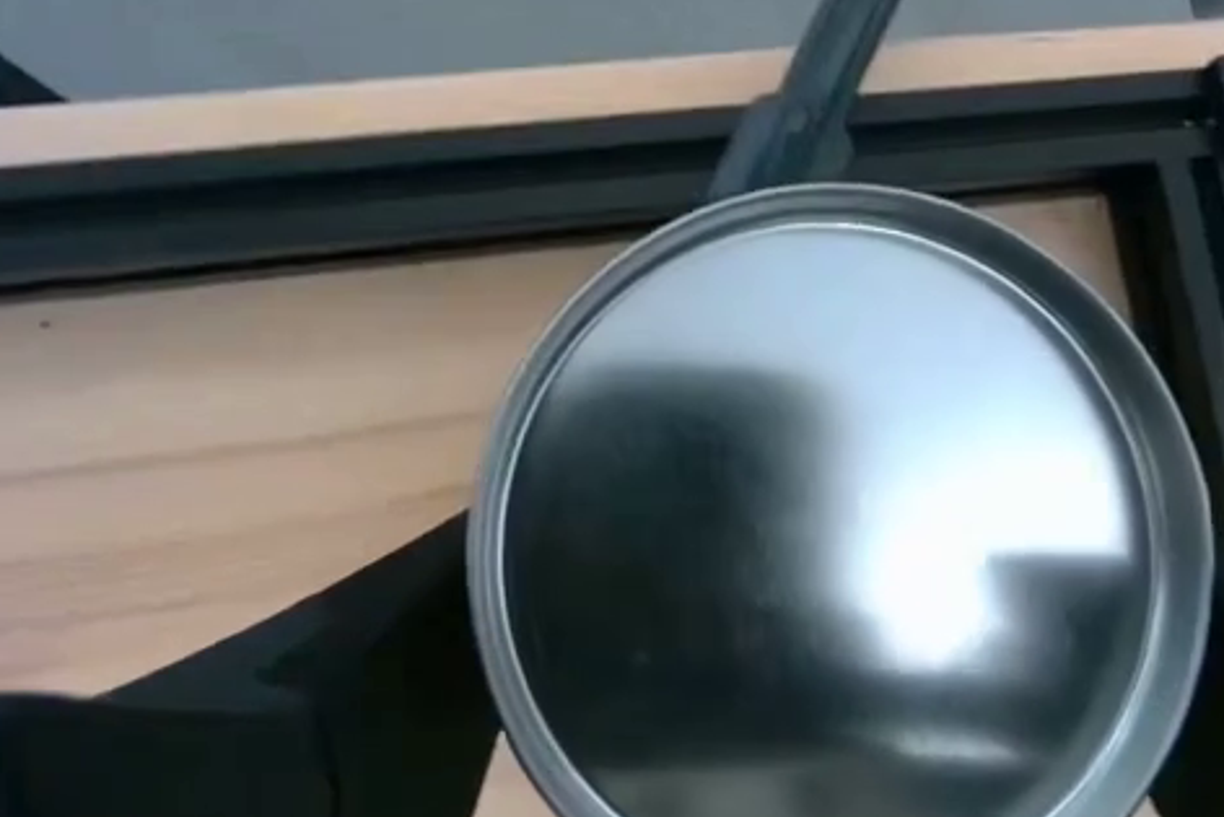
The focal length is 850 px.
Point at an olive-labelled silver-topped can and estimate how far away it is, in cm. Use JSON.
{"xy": [841, 527], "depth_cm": 7.9}
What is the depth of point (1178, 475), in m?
0.081
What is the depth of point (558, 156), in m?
0.180
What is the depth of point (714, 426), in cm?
8.0
